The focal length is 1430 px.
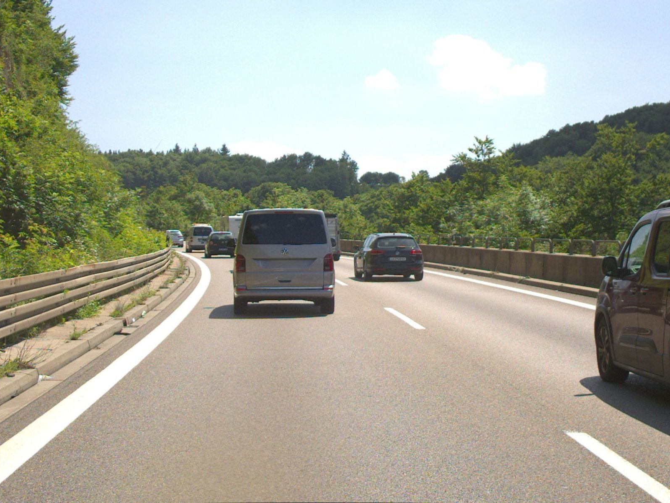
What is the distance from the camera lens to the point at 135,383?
14.6 metres

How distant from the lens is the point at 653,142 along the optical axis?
71.1m

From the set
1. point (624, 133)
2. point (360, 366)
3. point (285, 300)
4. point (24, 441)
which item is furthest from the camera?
point (624, 133)

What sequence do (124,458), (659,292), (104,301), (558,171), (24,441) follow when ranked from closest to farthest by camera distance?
(124,458), (24,441), (659,292), (104,301), (558,171)

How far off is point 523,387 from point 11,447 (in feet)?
19.4

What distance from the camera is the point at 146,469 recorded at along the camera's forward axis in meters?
9.29

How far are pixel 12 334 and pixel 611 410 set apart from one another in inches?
282

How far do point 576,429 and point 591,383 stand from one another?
3470 mm

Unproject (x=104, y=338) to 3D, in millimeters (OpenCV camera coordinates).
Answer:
(-3045, 1148, 18918)

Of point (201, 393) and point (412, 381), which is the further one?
point (412, 381)

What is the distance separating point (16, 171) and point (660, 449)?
90.5 ft

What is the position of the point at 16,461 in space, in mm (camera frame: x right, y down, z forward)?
(-2126, 1392, 9555)

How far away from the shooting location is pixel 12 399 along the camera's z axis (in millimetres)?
12716

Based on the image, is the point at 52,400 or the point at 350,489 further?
the point at 52,400

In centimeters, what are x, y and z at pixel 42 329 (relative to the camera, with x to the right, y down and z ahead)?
(-375, 100, 1836)

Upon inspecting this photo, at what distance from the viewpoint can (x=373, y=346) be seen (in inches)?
757

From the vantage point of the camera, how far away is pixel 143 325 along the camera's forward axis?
920 inches

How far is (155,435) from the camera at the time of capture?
10818 millimetres

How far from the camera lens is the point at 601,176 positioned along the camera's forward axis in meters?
75.6

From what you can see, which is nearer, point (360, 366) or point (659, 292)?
point (659, 292)

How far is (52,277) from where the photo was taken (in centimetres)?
2126

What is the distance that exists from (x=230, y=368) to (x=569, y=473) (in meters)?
7.47

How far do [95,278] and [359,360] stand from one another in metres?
7.58
